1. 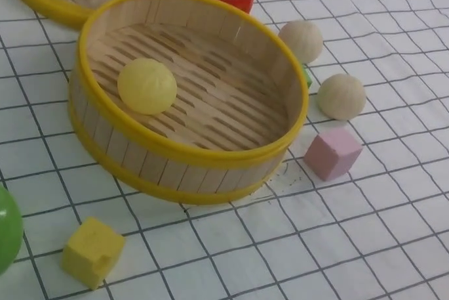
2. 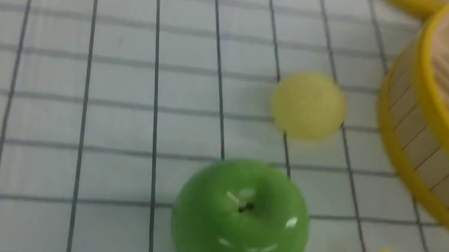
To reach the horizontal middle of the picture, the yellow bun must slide left.
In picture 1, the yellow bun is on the left.
